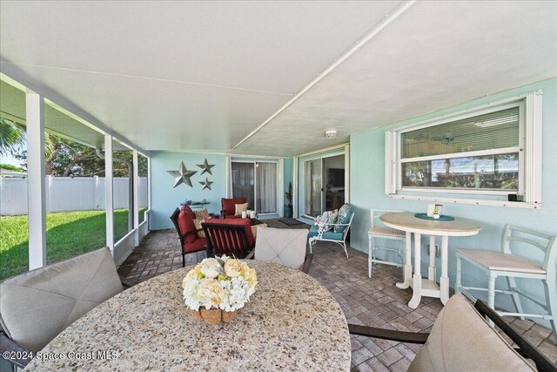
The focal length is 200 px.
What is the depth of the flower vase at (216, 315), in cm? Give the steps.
Endpoints: (189, 310), (237, 313)
True span ~ 22.1 cm
Span in the image = sqrt((237 - 189)**2 + (313 - 310)**2) = 48 px
Depth = focal length * true span / span in the image = 200 * 22.1 / 48 = 92.1 cm
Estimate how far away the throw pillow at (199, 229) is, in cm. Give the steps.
Endpoints: (199, 219), (200, 237)
True span ~ 33.7 cm
Span in the image = sqrt((200 - 199)**2 + (237 - 219)**2) = 18 px
Depth = focal length * true span / span in the image = 200 * 33.7 / 18 = 374.4 cm
